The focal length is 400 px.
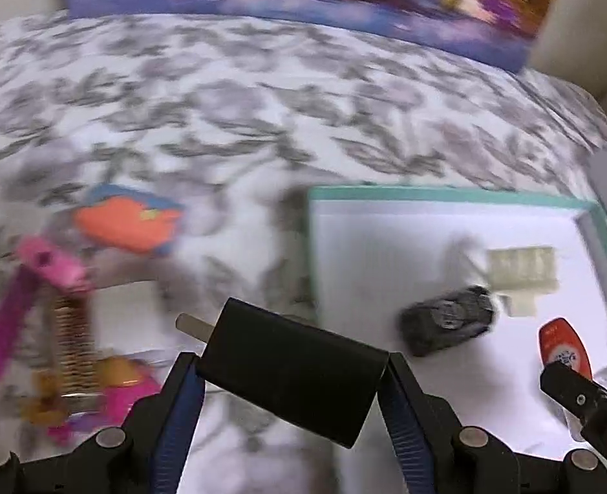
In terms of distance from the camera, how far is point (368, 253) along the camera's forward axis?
0.27 m

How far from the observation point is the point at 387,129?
33.5 centimetres

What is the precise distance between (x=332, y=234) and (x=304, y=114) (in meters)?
0.12

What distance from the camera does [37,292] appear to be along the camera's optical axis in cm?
21.8

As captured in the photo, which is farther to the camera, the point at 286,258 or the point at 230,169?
the point at 230,169

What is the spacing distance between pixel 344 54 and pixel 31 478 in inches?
16.59

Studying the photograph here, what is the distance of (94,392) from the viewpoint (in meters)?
0.16

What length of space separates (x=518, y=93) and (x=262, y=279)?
404 millimetres

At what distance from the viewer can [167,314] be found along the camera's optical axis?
0.23 m

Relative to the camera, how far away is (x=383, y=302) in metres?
0.25

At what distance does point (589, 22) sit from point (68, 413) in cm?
75.9

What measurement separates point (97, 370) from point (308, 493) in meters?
0.13

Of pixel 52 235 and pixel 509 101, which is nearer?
pixel 52 235

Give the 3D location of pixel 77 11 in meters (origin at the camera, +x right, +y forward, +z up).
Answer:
(-0.269, 0.363, 0.289)

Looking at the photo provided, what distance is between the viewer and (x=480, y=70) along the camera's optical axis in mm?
427

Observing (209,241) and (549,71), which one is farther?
(549,71)

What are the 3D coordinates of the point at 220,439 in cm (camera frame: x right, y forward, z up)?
(-4.5, 20.0, -10.7)

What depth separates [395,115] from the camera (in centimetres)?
34.6

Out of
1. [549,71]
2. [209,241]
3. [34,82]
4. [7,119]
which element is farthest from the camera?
[549,71]

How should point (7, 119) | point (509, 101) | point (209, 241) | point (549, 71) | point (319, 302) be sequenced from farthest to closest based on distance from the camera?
1. point (549, 71)
2. point (509, 101)
3. point (7, 119)
4. point (209, 241)
5. point (319, 302)

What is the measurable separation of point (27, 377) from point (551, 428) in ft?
1.17

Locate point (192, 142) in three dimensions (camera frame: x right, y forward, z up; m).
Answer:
(-0.086, 0.293, 0.081)

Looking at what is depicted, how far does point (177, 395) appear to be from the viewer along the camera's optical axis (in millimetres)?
93
